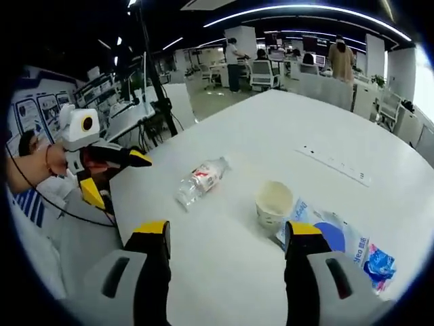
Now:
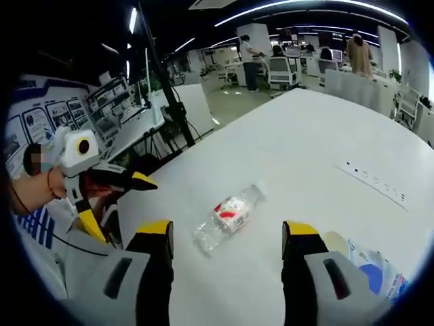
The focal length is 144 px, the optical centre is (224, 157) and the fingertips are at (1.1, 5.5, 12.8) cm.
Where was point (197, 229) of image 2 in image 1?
[178, 190]
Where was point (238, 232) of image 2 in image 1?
[210, 192]
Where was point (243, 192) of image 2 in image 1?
[213, 161]
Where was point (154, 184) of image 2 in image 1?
[149, 161]
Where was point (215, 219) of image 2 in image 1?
[192, 181]
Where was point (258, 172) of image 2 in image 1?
[227, 152]
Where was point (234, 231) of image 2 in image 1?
[207, 190]
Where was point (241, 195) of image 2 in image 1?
[211, 163]
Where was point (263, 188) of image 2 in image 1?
[229, 162]
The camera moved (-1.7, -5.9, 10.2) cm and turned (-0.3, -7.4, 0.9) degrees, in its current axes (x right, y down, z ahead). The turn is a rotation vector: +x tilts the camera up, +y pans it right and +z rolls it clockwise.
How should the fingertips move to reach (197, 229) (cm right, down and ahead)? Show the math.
In image 1: (178, 190)
Lens distortion: too large to triangulate
Depth ≈ 26.4 cm
Right of the camera ≈ -5.6 cm
Down from the camera ≈ 14.7 cm
From the fingertips = (right, down, depth) − fingertips = (-5.6, 14.7, 26.4) − (1.1, 5.5, 12.8) = (-6.7, 9.2, 13.6) cm
Between the fingers? no
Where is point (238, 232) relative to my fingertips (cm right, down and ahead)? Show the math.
In image 1: (210, 192)
Lens distortion: too large to triangulate
Depth ≈ 25.5 cm
Right of the camera ≈ 2.7 cm
Down from the camera ≈ 14.9 cm
From the fingertips = (right, down, depth) − fingertips = (2.7, 14.9, 25.5) − (1.1, 5.5, 12.8) = (1.6, 9.4, 12.7) cm
Between the fingers? no
